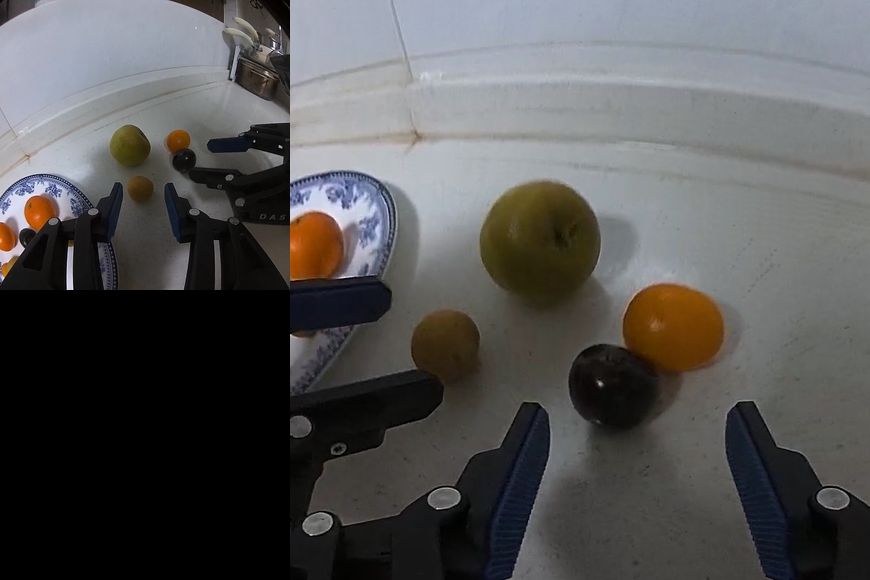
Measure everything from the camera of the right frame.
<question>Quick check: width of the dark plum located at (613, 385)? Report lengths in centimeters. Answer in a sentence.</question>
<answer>The dark plum located at (613, 385) is approximately 3.0 centimetres in width.</answer>
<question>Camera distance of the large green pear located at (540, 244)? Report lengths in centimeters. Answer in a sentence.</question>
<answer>The camera's distance to the large green pear located at (540, 244) comes out to 16.1 centimetres.</answer>
